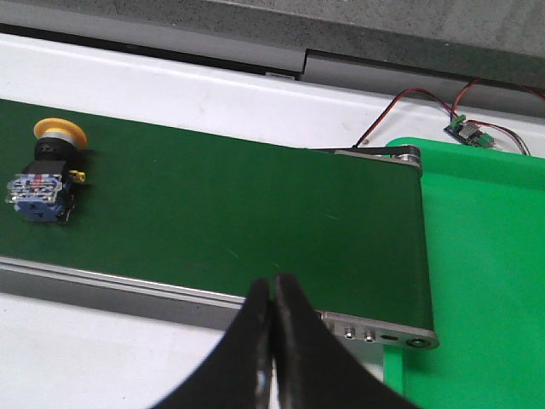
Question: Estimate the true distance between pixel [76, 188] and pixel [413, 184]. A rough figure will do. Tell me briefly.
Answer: Somewhere around 11 in.

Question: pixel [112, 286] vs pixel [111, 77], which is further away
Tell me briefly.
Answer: I'd go with pixel [111, 77].

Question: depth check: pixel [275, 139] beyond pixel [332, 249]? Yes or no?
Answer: Yes.

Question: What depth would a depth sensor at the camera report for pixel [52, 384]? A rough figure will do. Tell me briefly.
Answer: I'd estimate 12 in.

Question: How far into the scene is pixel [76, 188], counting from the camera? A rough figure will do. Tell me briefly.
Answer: Roughly 13 in.

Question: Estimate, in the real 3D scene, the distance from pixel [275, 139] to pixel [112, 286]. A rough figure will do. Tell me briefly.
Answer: Around 10 in.

